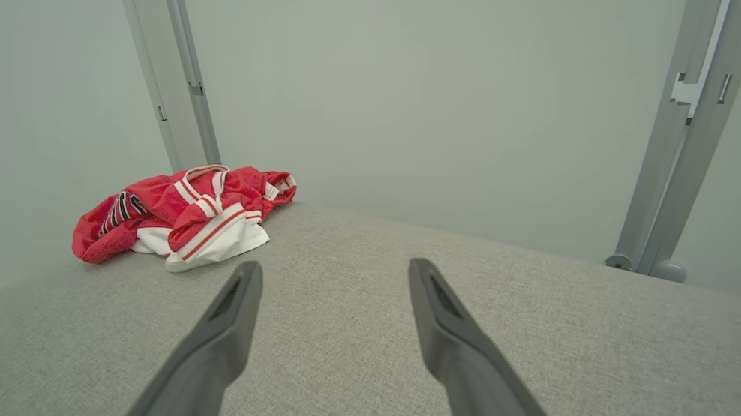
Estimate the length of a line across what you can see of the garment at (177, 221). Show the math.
Physical span ~ 28.6 cm
Endpoints: (73, 244), (293, 197)
Apparent span = sqrt((293 - 73)**2 + (244 - 197)**2) = 225 px
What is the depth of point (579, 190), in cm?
57.3
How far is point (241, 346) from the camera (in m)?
0.087
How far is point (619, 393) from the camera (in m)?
0.216
